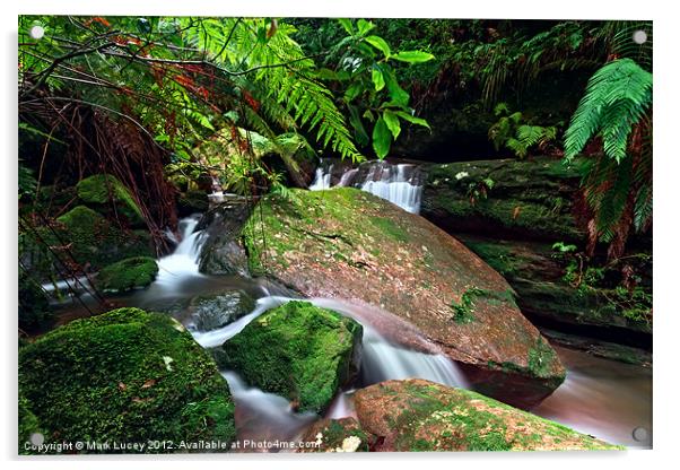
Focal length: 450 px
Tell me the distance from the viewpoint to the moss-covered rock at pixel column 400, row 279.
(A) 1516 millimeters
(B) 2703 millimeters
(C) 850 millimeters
B
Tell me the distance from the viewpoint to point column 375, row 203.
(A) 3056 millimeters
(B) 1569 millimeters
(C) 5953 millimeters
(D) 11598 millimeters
A
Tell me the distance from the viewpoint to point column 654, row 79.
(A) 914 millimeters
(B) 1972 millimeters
B
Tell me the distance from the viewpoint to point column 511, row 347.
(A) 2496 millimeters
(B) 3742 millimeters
A
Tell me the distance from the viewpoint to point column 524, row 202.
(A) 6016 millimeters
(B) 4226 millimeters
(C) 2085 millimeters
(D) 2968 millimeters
D
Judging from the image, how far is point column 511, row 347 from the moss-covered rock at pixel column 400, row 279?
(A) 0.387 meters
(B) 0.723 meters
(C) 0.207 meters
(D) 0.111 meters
B
